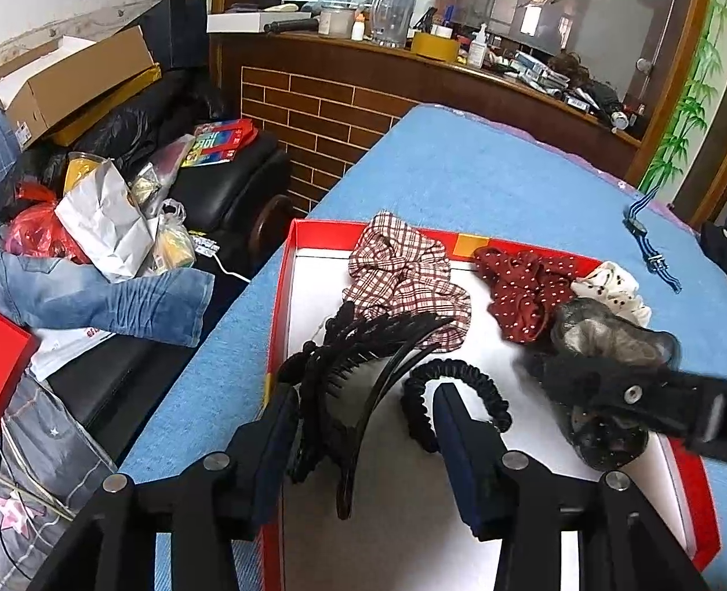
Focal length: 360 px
(1) What's the distance to the black hair combs at (365, 366) from the camera position, in millimeters? Digits only.
Solution: 182
(2) For the log: distance between the black hair combs at (365, 366) and the point at (94, 351), in millimeters? Digits only.
Solution: 604
(3) which of the point at (512, 413) and the point at (94, 351) does the camera see from farther away
Solution: point at (94, 351)
(4) Measure the point at (248, 242) to the point at (124, 298), straight line. (Unit: millimeters) Digits only.
Solution: 392
(5) What's the camera's distance to the point at (124, 298), in millimeters? Digits only.
Solution: 542
(6) Give the depth of the point at (503, 430) relative to the camera. (Unit: millimeters) Digits only.
Solution: 166
(7) Which is the more distant of the point at (372, 531) and the point at (248, 242)?
Solution: point at (248, 242)
(8) Tell me the distance from the viewpoint to the point at (521, 367). (Unit: millimeters) Digits only.
Solution: 197
